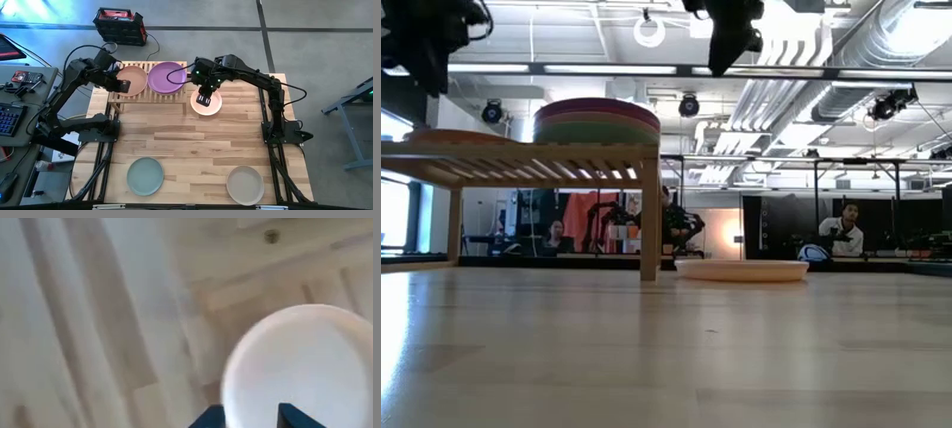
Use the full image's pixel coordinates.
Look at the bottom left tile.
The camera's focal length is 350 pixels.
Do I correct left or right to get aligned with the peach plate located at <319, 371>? Right
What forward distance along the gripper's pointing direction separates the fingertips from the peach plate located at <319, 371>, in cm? 25.1 centimetres
